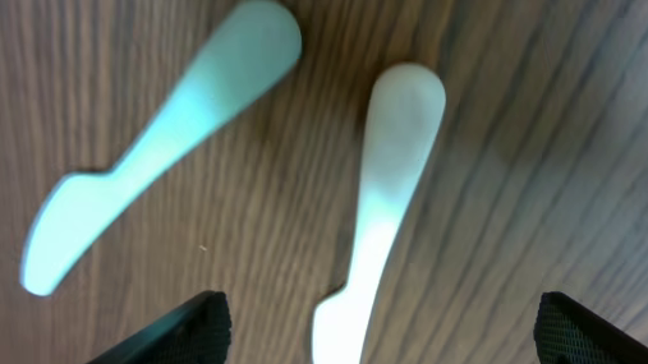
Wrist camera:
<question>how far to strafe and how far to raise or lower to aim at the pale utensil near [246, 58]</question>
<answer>4 cm to the left; 5 cm up.</answer>
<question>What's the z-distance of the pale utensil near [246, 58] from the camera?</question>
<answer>Roughly 12 cm.</answer>
